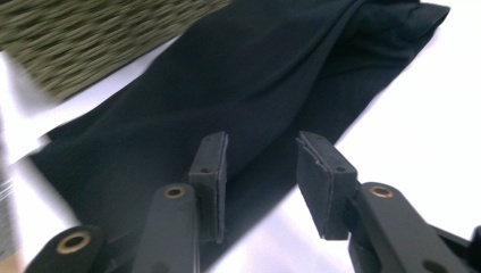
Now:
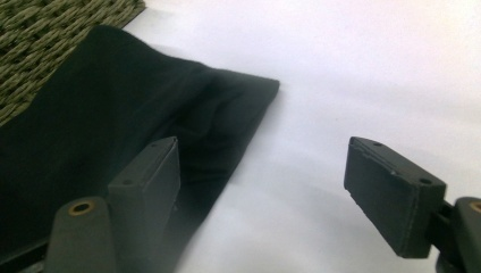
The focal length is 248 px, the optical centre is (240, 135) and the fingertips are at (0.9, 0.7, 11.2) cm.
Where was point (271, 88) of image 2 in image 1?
[443, 11]
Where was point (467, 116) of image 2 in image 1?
out of view
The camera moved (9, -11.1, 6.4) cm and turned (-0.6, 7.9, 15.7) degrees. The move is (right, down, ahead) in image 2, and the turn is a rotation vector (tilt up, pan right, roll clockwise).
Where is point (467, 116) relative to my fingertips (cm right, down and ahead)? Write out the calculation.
Same point in image 1: out of view, so can't triangulate
Estimated depth ≈ 13.7 cm
Right of the camera ≈ 12.8 cm
Down from the camera ≈ -1.1 cm
Offset = (right, down, depth) − fingertips = (12.8, -1.1, 13.7) − (0.9, 0.7, 11.2) = (11.9, -1.8, 2.5) cm
If I closed now, would that point be between the fingertips? no
